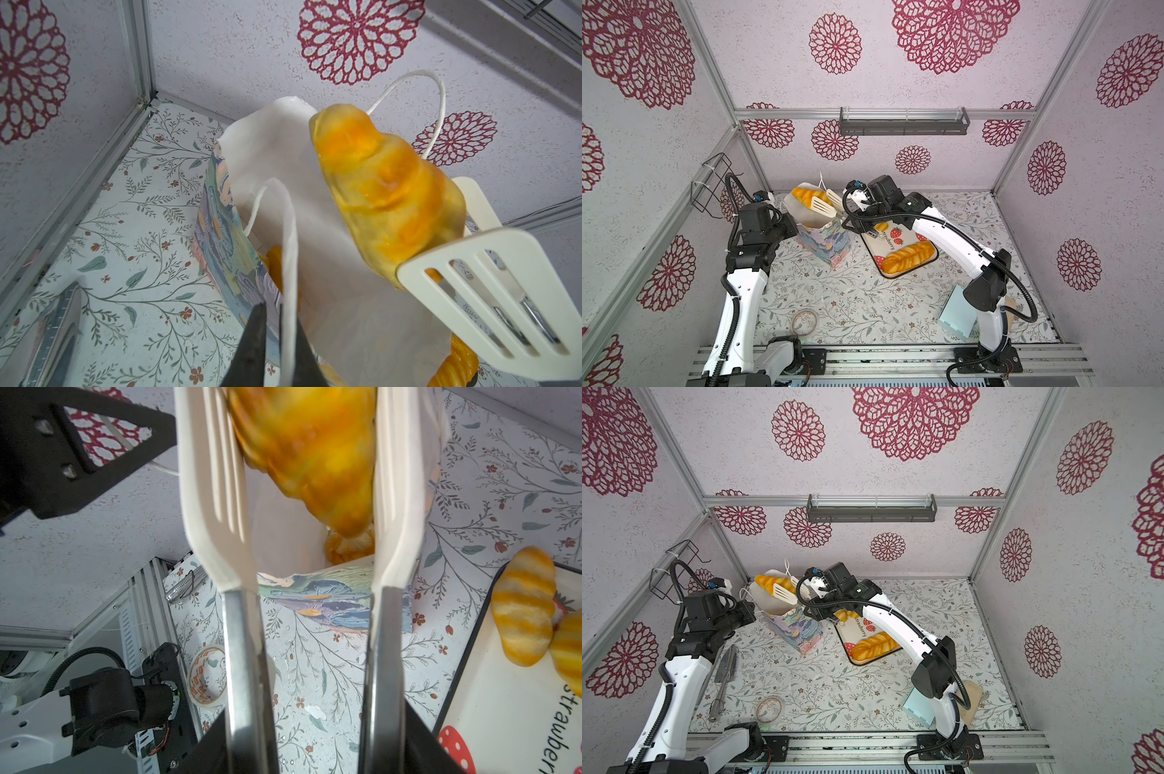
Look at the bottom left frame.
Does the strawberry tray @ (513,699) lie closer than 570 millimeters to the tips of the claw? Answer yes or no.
yes

